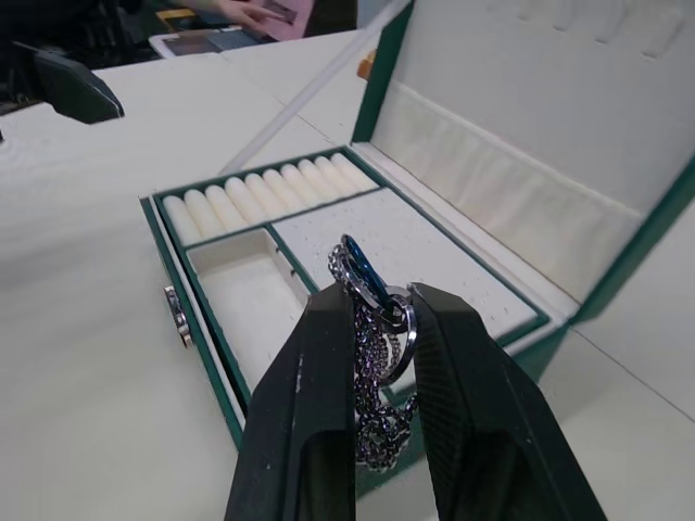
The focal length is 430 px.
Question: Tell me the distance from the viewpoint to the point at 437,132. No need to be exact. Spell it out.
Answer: Thirty-three centimetres.

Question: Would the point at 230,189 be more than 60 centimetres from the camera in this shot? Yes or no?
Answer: No.

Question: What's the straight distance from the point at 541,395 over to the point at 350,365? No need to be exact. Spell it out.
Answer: Three centimetres.

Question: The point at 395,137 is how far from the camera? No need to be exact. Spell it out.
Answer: Thirty-five centimetres.

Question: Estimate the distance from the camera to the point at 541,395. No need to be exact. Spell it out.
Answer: Seven centimetres.

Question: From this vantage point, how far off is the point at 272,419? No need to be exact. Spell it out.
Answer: Six centimetres.

